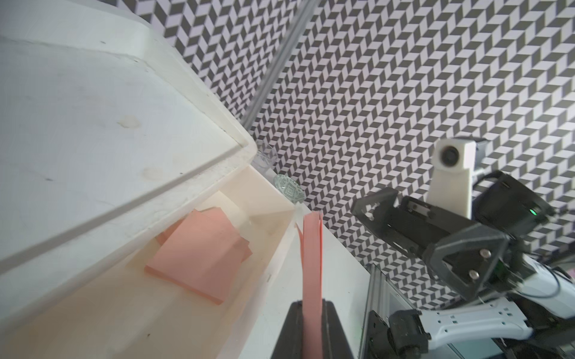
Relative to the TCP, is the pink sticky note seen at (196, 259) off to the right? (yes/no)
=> no
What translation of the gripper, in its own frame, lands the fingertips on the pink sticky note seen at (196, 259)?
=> 11.5 cm to the left; 6.6 cm down; 9.7 cm forward
